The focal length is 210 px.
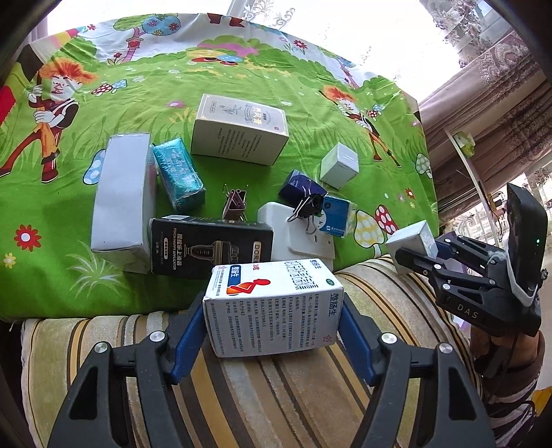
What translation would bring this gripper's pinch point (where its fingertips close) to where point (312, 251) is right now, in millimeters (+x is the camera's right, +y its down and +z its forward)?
(39, -22, 69)

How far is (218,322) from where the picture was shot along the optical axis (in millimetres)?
96

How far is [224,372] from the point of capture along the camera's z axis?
101 millimetres

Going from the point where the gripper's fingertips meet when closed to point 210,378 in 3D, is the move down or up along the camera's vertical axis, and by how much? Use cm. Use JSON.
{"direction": "down", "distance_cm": 4.3}

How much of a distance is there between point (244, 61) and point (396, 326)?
0.517 m

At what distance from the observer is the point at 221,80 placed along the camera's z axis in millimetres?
279

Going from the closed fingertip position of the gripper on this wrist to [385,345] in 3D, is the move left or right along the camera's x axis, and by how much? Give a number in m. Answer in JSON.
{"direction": "right", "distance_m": 0.044}

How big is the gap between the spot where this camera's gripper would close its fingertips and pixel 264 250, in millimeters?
29

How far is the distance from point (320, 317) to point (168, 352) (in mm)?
73

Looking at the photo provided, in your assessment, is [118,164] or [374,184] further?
[374,184]

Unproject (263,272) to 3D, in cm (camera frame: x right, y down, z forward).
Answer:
(-0.5, 1.9, 11.7)

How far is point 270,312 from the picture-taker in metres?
0.097

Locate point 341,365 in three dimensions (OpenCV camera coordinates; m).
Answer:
(0.044, 0.082, 0.114)

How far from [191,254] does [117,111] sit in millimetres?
241

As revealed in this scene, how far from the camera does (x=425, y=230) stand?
6.74 inches

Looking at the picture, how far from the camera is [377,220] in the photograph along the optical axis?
29.2cm

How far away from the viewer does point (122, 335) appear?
103 millimetres

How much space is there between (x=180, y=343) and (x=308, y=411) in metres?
0.082

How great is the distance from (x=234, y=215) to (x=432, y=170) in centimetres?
182.9

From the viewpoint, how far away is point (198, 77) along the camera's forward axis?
26.2cm

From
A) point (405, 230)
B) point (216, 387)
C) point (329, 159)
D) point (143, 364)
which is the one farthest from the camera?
point (329, 159)

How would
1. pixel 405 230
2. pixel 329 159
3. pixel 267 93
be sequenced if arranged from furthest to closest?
pixel 267 93 > pixel 329 159 > pixel 405 230

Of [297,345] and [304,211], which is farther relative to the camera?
[304,211]

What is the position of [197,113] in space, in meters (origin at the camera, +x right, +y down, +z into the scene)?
(-0.070, -0.118, 0.168)

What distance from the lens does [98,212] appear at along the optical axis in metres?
0.095

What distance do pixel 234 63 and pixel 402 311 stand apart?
1.612 feet

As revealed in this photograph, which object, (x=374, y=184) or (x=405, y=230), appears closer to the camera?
(x=405, y=230)
